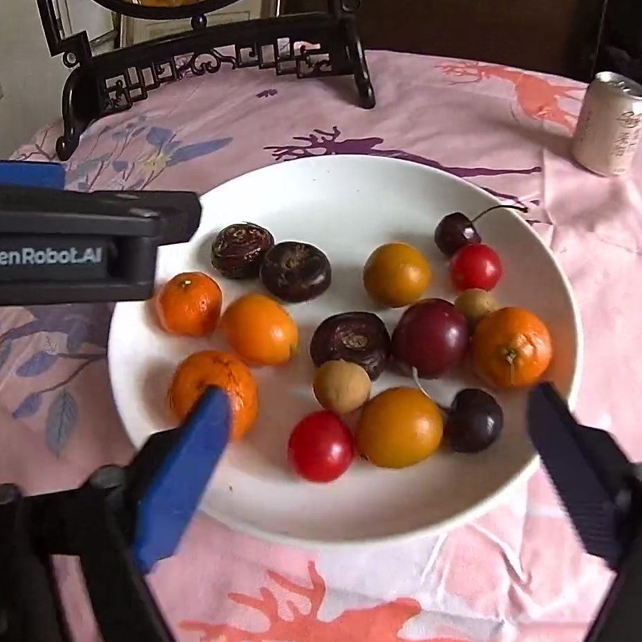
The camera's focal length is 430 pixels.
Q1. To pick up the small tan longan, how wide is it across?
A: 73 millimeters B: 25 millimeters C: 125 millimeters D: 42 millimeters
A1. B

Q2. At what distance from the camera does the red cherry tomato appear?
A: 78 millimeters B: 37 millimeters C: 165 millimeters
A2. C

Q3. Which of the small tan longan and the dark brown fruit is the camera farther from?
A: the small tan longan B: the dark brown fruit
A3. B

